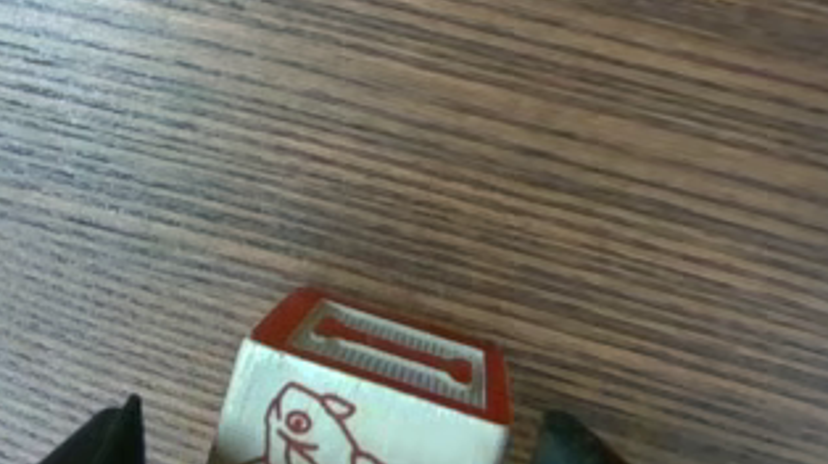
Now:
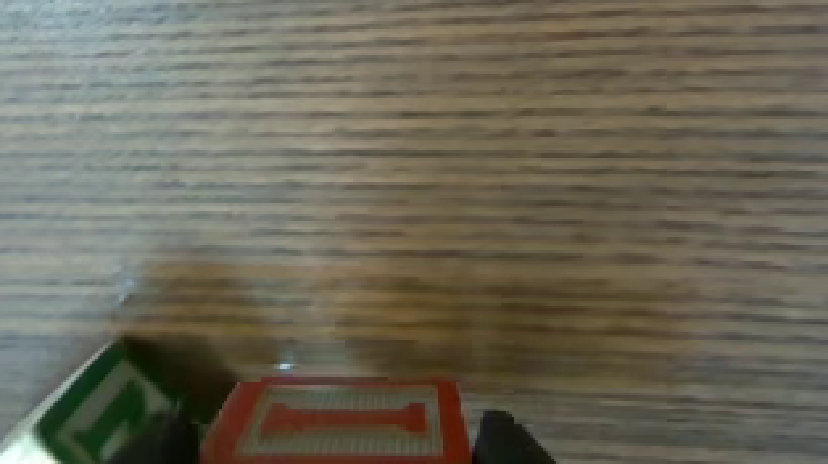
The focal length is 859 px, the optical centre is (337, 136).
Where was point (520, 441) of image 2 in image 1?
on the gripper
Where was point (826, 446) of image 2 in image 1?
out of view
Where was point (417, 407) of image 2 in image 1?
on the gripper
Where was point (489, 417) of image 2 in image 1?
on the gripper
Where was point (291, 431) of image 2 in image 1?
on the gripper
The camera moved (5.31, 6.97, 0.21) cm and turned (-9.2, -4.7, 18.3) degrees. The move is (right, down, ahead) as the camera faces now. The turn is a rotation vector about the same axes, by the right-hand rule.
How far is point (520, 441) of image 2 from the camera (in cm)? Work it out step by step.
In image 1: it moves with the camera, so can't triangulate
Depth by eye ≈ 8.3 cm
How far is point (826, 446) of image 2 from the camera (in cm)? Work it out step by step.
In image 1: out of view, so can't triangulate
Depth by eye ≈ 12.6 cm
